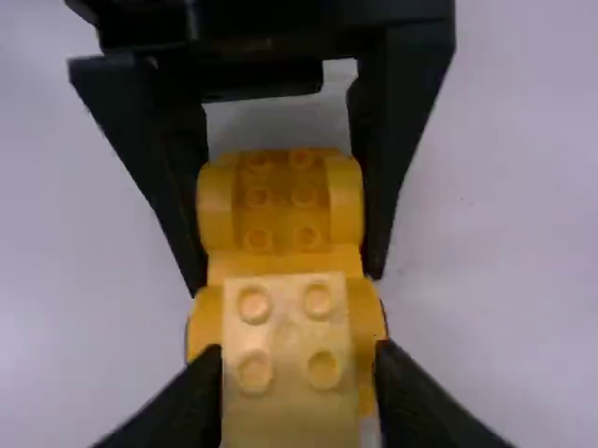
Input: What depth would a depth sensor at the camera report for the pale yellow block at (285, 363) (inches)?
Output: 3
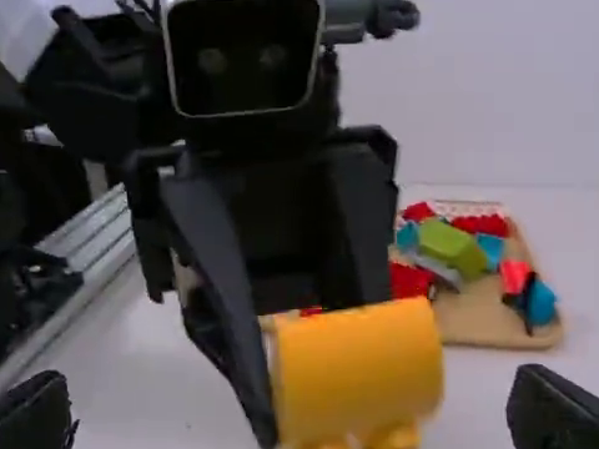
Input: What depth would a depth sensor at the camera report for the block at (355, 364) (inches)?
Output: 5
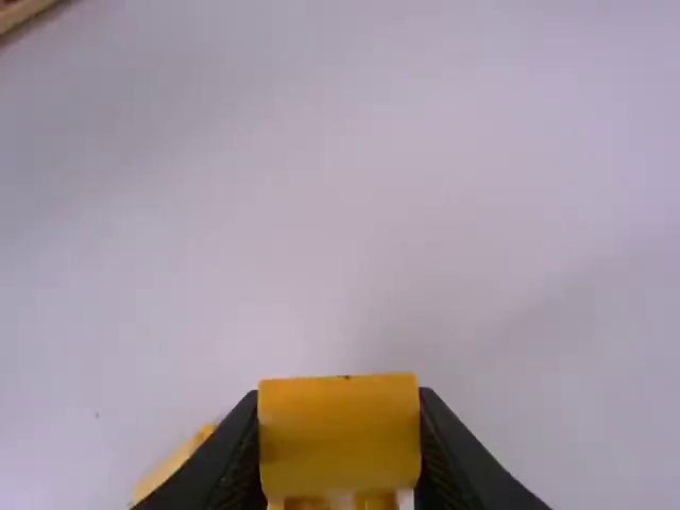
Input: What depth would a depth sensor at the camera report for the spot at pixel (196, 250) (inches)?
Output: 9
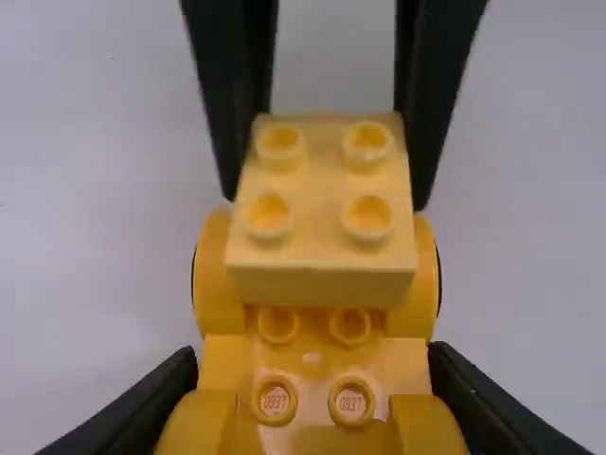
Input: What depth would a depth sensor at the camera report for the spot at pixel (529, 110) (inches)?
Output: 6
